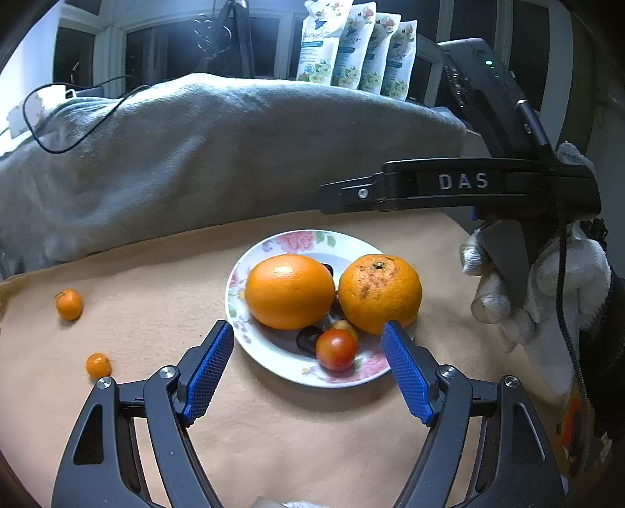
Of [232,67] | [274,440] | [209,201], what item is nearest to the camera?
[274,440]

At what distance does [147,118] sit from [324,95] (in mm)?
198

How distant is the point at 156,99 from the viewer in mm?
167

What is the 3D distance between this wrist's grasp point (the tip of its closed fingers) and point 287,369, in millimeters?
56

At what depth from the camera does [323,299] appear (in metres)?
0.187

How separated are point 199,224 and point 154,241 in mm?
63

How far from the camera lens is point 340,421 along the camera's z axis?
0.155m

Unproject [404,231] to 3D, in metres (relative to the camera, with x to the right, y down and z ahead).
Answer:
(0.150, -0.044, 0.348)

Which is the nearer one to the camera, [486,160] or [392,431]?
[486,160]

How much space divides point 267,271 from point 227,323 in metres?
0.075

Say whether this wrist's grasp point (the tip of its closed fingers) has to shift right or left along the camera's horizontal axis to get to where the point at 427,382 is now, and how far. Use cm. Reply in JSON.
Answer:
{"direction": "right", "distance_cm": 4.2}

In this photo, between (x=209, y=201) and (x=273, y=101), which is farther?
(x=209, y=201)

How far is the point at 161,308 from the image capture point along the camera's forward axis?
0.209 meters

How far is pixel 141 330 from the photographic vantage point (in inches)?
7.36

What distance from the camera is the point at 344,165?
30.8 cm

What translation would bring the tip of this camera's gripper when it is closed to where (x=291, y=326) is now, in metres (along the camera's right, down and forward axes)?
(-0.013, 0.018, 0.054)

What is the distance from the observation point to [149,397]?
5.7 cm

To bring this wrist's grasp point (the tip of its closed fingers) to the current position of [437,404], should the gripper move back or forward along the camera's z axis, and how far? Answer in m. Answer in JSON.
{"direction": "back", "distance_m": 0.070}

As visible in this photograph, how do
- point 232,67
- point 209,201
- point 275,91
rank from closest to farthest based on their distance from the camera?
1. point 275,91
2. point 209,201
3. point 232,67

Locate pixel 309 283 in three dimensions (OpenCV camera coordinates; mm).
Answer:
(2, 18, 181)

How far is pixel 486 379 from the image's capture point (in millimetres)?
177

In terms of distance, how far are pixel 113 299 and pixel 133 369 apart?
0.092 m

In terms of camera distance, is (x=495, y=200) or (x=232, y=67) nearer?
(x=495, y=200)

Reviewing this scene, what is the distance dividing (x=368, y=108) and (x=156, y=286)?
336mm

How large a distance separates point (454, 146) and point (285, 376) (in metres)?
0.455

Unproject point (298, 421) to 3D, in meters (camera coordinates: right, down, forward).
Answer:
(-0.007, 0.123, 0.154)

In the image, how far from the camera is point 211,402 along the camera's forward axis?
6.09 inches
